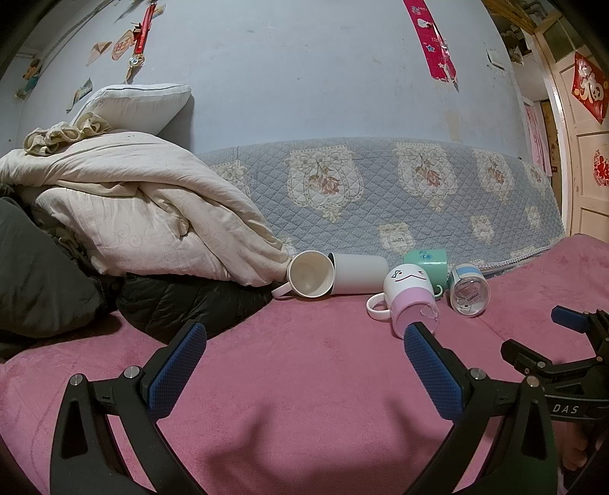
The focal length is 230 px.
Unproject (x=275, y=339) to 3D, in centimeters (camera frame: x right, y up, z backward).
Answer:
(-3.7, -11.0, -29.3)

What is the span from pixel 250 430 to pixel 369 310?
0.815 ft

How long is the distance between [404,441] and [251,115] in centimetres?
79.4

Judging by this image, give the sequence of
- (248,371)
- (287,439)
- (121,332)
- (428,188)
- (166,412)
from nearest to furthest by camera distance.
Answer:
(166,412) → (287,439) → (248,371) → (121,332) → (428,188)

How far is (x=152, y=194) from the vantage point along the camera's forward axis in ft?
0.994

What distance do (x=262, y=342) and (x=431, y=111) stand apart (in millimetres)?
827

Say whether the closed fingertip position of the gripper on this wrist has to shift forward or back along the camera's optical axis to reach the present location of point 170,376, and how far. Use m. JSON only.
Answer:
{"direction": "back", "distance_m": 0.060}

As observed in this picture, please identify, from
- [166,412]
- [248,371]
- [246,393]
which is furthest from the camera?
[248,371]

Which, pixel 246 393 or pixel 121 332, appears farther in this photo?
pixel 121 332

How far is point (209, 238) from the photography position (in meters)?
0.330

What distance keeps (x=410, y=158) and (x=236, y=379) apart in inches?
25.02

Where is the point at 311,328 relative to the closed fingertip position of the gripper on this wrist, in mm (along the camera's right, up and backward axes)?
(11, -68, -189)

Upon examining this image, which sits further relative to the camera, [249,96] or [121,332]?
[249,96]

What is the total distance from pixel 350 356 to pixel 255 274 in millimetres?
207

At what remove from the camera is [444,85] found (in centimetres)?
55.9

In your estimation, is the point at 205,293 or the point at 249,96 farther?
the point at 249,96

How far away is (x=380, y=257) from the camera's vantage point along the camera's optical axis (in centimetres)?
43.8

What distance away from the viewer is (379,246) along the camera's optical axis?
0.545 metres

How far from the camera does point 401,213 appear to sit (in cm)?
55.6

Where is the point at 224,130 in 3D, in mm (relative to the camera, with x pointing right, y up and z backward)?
(-246, 390, -631)

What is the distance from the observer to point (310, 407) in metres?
0.177

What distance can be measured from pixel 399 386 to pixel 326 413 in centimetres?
8.0

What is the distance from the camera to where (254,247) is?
1.248 ft

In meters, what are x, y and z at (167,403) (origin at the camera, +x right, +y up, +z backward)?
(-0.051, -0.056, -0.064)

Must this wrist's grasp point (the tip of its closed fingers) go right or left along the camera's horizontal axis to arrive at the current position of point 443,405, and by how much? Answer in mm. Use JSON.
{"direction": "right", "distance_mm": 51}

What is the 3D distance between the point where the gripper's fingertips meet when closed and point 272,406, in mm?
116

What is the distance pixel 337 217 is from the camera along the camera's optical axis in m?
0.569
